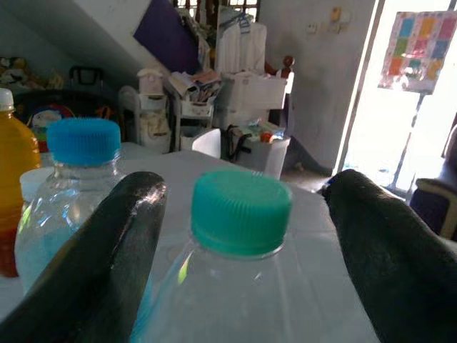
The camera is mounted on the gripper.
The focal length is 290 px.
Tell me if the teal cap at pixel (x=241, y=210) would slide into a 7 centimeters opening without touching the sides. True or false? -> true
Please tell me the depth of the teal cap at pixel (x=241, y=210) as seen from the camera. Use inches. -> 3.1 inches
